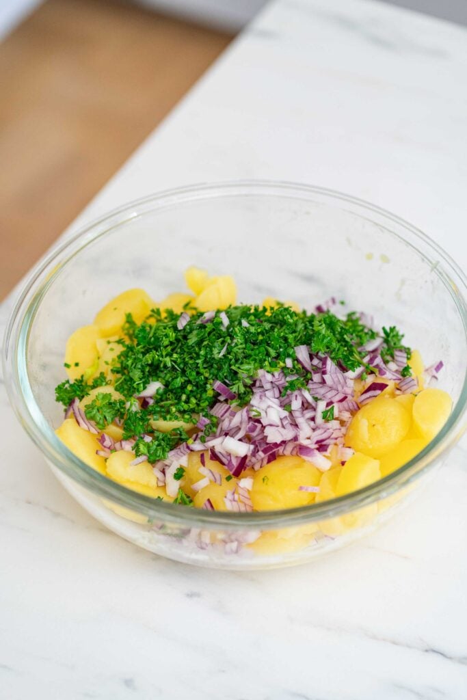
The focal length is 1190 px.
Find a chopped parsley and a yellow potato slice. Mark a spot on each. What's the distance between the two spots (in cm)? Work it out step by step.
Chopped parsley: at (206, 366), depth ~ 59.9 cm
Yellow potato slice: at (284, 484), depth ~ 55.5 cm
Gap in the image plane ~ 6.6 cm
Depth gap = 59.9 - 55.5 = 4.4 cm
Distance = sqrt(gap in the image plane**2 + depth gap**2) = sqrt(6.6**2 + 4.4**2) = 7.9 cm
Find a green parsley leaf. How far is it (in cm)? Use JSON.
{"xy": [104, 409], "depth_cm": 59.5}
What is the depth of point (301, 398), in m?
0.59
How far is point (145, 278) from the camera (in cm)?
71.8
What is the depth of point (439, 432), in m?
0.55
